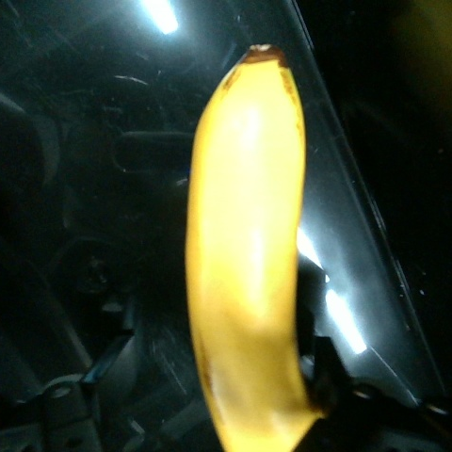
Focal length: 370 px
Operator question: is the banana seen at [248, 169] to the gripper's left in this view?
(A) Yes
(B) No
(B)
